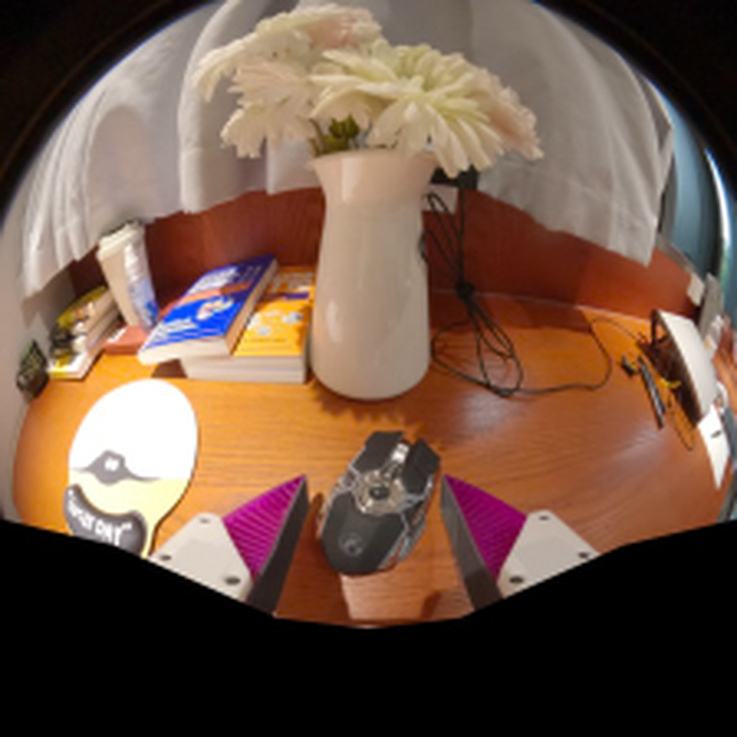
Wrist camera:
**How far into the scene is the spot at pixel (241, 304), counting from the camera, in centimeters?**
around 30.4 cm

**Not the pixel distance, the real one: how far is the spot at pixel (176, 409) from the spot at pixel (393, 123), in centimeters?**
around 31.6 cm

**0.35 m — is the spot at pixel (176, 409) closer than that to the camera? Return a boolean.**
true

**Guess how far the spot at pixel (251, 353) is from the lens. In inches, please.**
around 10.9 in

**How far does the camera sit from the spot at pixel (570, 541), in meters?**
around 0.068 m

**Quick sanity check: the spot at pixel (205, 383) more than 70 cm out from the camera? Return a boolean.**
false

